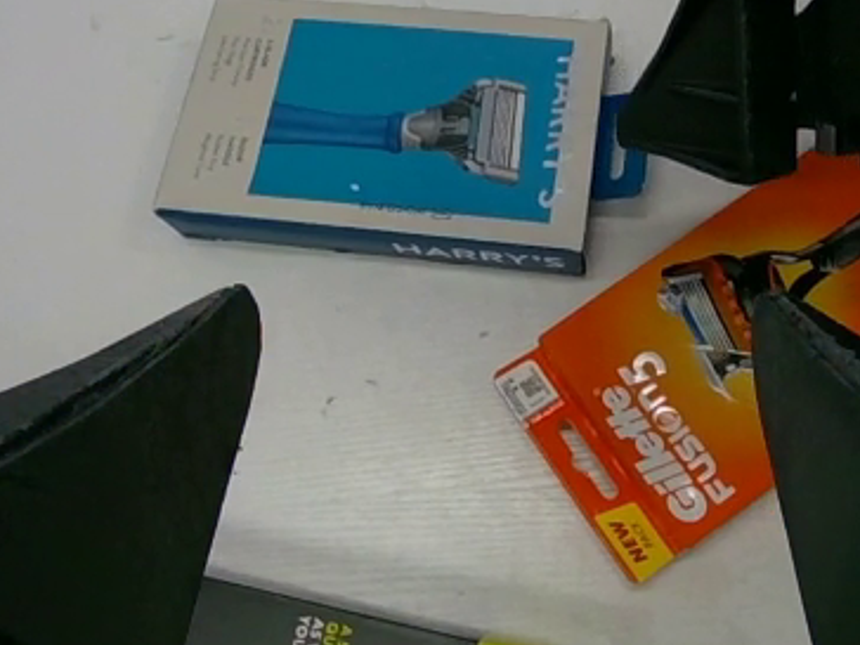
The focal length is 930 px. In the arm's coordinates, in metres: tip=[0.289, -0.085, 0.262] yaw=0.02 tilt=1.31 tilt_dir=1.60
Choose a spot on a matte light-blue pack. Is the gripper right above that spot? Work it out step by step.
Matte light-blue pack: pixel (391, 131)
Where the gripper would land: (566, 491)
Error right in the picture ~ -0.078 m
Error up in the picture ~ 0.153 m
Picture right, in the arm's axes = (cos(yaw), sin(yaw)) = (cos(0.02), sin(0.02)) = (1.000, 0.020)
Picture up, in the arm's axes = (-sin(yaw), cos(yaw)) = (-0.020, 1.000)
Move = error right * picture right + error up * picture up = -0.078 * (1.000, 0.020) + 0.153 * (-0.020, 1.000) = (-0.081, 0.151) m
Goal = tip + move = (0.289, -0.085) + (-0.081, 0.151) = (0.208, 0.066) m
Distance to move = sqrt((-0.081)**2 + 0.151**2) = 0.171 m
Lined up (within 0.02 m)? 0.171 >= 0.02, so no
